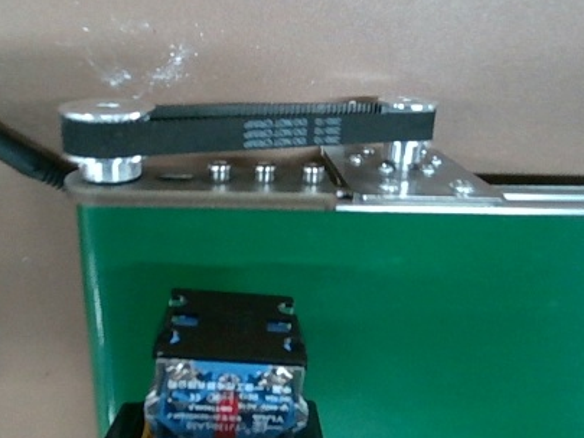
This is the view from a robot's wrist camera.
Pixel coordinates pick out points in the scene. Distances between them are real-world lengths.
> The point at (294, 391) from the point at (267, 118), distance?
3.4 inches
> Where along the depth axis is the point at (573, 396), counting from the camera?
8.3 inches
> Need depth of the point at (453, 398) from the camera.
8.0 inches
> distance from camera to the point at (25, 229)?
9.1 inches
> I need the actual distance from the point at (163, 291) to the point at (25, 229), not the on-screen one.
3.7 inches
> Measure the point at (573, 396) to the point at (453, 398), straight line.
1.8 inches
